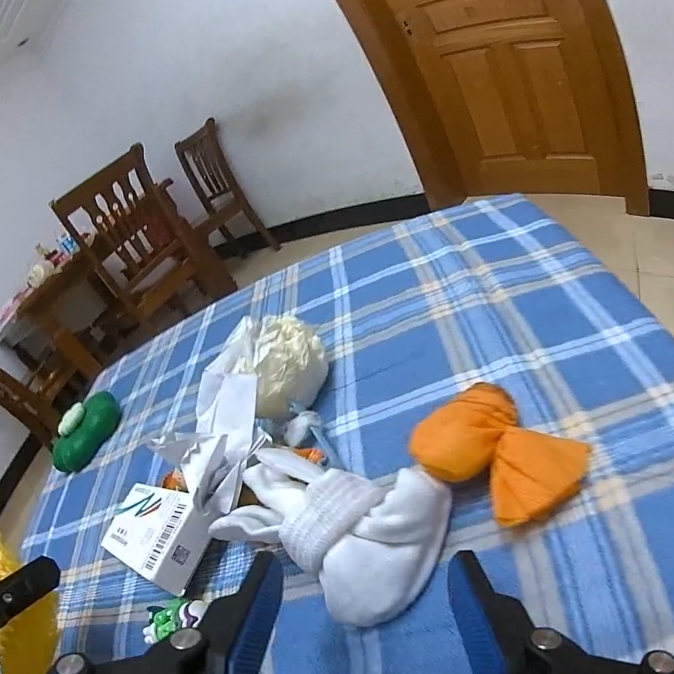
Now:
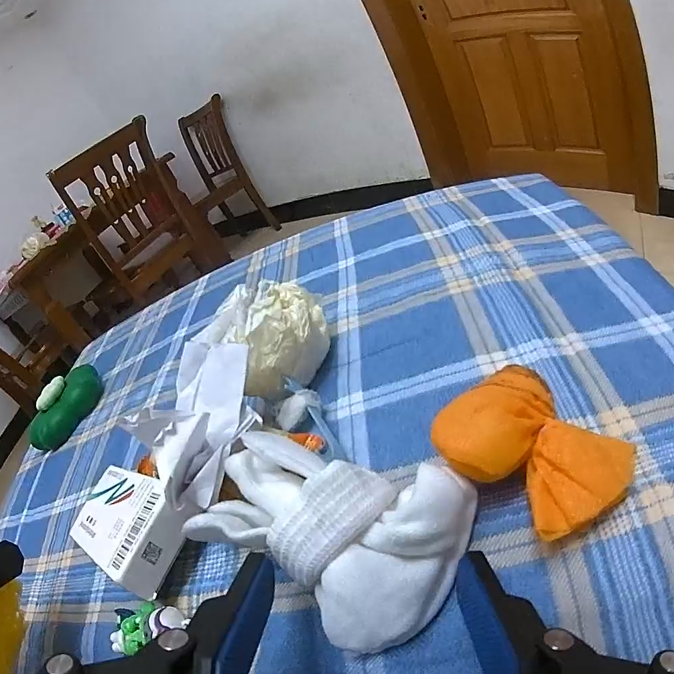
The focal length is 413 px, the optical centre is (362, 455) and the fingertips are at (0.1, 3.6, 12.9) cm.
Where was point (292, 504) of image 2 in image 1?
[298, 504]
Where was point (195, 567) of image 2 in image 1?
[218, 566]
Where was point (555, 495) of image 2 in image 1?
[513, 490]
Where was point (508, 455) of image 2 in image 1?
[471, 459]
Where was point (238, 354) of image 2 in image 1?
[248, 384]
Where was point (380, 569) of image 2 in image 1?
[369, 554]
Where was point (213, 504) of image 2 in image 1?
[233, 509]
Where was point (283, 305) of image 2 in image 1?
[285, 337]
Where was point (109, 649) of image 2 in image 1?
[141, 643]
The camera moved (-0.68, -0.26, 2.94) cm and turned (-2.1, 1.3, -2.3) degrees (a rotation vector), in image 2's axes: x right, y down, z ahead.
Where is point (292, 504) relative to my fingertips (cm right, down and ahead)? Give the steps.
In image 1: (298, 504)
Lens distortion: small
Without the rotation = (298, 504) rotated by (2.1, -1.3, 2.3) degrees = (287, 486)
Parallax in y = 486 - 504 = -18 px
Pixels from centre = 486 - 455 = 31 px
Depth = (focal length * move down - pixels from centre * move ahead) / parallax = (413 * (-0.26) - 31 * 2.94) / (-18) = (-107.38 - 91.14) / (-18) = -198.52 / (-18) = 11.0 cm
Right of the camera = (x - centre x) * depth / focal length = (292 - 362) * 11.0 / 413 = -1.9 cm
Down from the camera = (y - centre y) * depth / focal length = (504 - 455) * 11.0 / 413 = 1.3 cm
From the fingertips = (right, down, depth) - fingertips = (-1.9, 1.3, 11.0) - (0.1, 3.6, 12.9) = (-2.0, -2.3, -1.9) cm
If I closed now, would that point be between the fingertips? no
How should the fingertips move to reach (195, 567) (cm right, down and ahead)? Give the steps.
In image 1: (218, 566)
Lens distortion: large, but it has little effect on this depth
Without the rotation = (218, 566) rotated by (2.1, -1.3, 2.3) degrees = (205, 545)
Parallax in y = 545 - 567 = -22 px
Pixels from centre = 545 - 455 = 90 px
Depth = (focal length * move down - pixels from centre * move ahead) / parallax = (413 * (-0.26) - 90 * 2.94) / (-22) = (-107.38 - 264.6) / (-22) = -371.98 / (-22) = 16.9 cm
Right of the camera: about -7.5 cm
Down from the camera: about 5.0 cm
From the fingertips = (right, down, depth) - fingertips = (-7.5, 5.0, 16.9) - (0.1, 3.6, 12.9) = (-7.6, 1.4, 4.0) cm
If I closed now, would that point be between the fingertips? no
